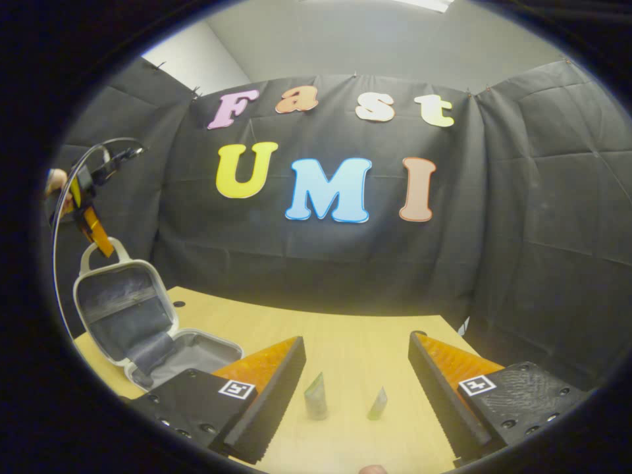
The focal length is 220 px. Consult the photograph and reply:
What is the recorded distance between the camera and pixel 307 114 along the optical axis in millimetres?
835

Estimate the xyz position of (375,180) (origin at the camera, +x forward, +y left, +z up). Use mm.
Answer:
(798, -224, 254)

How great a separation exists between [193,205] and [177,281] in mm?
441

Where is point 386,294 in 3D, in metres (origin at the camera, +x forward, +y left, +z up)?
(0.806, -0.280, -0.258)

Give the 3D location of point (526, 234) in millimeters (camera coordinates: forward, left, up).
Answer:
(503, -742, 40)

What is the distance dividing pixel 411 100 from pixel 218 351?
1.272 metres

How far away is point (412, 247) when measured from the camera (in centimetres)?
78.6

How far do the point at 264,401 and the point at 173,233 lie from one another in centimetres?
113.1

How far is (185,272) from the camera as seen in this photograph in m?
0.930

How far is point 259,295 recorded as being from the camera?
873mm

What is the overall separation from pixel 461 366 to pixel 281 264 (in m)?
0.815

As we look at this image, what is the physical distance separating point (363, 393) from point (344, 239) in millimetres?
609

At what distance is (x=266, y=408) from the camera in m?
0.060

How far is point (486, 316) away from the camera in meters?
0.631

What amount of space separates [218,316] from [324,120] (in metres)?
0.949

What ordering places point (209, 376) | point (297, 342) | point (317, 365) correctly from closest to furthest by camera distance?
point (209, 376), point (297, 342), point (317, 365)

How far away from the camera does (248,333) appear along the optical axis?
548 millimetres

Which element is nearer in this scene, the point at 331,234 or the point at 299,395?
the point at 299,395

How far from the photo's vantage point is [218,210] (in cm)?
88.6

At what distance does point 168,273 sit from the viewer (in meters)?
0.941

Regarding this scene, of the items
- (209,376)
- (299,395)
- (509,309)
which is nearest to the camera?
(209,376)

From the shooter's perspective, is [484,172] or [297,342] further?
[484,172]

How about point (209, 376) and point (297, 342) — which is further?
point (297, 342)
